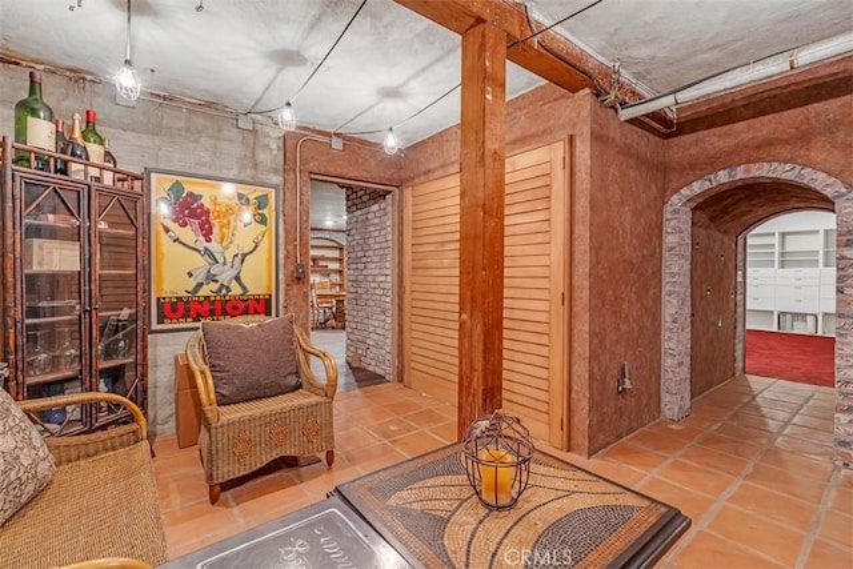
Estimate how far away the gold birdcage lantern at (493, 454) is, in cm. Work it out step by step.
Edges: (497, 410), (497, 510)
Actual size ≈ 28.1 cm
Size in the image = 510 - 410 = 100 px
Focal length ≈ 400 px
Distance = focal length * actual size / size in the image = 400 * 28.1 / 100 = 112.4 cm
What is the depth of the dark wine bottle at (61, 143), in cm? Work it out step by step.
Edges: (61, 119), (60, 174)
Actual size ≈ 30.6 cm
Size in the image = sqrt((61 - 60)^2 + (174 - 119)^2) = 55 px
Distance = focal length * actual size / size in the image = 400 * 30.6 / 55 = 222.5 cm
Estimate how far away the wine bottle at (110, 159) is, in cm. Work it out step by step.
Edges: (108, 139), (105, 184)
Actual size ≈ 29.1 cm
Size in the image = sqrt((108 - 105)^2 + (184 - 139)^2) = 45 px
Distance = focal length * actual size / size in the image = 400 * 29.1 / 45 = 258.7 cm
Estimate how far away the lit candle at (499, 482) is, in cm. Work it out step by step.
Edges: (496, 449), (496, 507)
Actual size ≈ 15.8 cm
Size in the image = 507 - 449 = 58 px
Distance = focal length * actual size / size in the image = 400 * 15.8 / 58 = 109.0 cm
